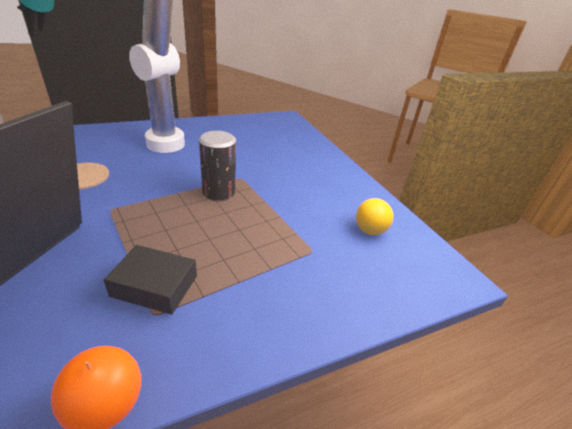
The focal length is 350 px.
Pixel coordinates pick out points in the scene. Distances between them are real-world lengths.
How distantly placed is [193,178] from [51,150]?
311mm

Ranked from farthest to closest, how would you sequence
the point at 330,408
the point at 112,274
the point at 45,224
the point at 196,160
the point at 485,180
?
the point at 485,180
the point at 330,408
the point at 196,160
the point at 45,224
the point at 112,274

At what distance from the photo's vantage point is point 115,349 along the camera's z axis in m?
0.352

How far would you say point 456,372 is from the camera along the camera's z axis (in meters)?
1.097

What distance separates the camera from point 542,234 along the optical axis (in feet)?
5.741

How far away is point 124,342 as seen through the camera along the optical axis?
16.69 inches

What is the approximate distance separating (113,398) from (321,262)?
344mm

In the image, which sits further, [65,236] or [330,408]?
[330,408]

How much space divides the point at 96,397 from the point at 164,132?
61.7 cm

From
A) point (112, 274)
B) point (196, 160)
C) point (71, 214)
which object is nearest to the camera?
point (112, 274)

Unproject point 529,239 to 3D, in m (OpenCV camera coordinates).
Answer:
(1.206, 0.122, 1.709)

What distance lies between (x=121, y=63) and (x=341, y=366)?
1.519 metres

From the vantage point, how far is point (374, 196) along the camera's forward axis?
0.749 metres

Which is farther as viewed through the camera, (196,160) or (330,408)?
(330,408)

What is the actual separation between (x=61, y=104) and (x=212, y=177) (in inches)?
10.27

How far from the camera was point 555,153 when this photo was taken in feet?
5.090

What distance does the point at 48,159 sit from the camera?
1.481ft

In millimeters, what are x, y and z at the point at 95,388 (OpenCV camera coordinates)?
(-173, 157, 312)

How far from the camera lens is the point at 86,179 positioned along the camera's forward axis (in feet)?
2.277

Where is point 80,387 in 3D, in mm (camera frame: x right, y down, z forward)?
(-185, 156, 310)

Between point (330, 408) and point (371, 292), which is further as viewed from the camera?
point (330, 408)

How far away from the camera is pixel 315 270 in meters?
0.553

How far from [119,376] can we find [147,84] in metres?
0.617
